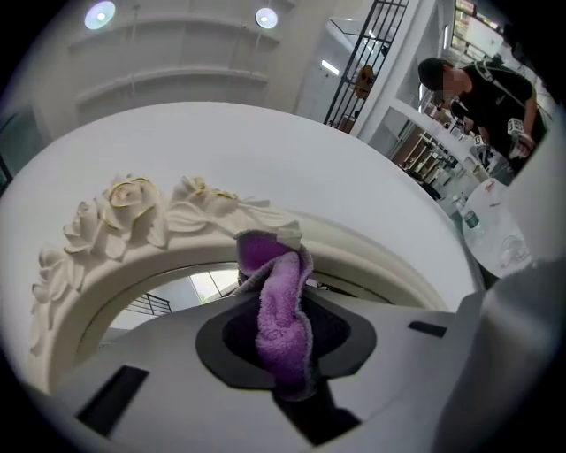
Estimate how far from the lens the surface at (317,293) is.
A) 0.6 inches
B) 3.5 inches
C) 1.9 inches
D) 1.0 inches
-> B
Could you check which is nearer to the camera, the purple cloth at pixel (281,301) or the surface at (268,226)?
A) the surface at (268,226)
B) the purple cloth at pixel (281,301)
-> B
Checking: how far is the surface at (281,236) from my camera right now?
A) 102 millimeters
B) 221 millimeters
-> A
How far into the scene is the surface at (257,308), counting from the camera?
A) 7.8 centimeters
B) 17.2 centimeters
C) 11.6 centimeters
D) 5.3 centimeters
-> A
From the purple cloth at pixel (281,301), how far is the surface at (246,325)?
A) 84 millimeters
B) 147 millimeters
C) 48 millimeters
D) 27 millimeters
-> D
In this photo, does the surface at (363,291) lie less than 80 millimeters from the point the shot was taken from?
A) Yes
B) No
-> B
